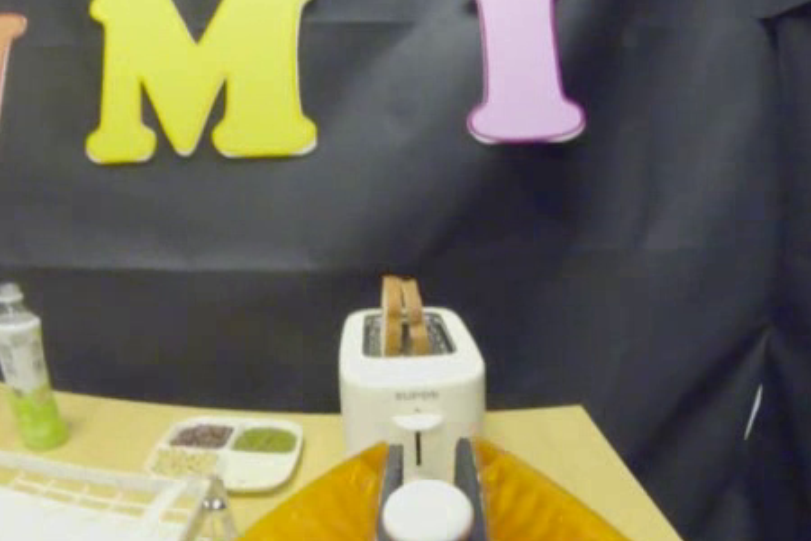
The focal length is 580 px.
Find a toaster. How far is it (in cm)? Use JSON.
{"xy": [406, 392], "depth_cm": 43.5}
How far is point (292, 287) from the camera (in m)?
0.772
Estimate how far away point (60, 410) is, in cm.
61.6
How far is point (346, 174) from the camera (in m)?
0.778
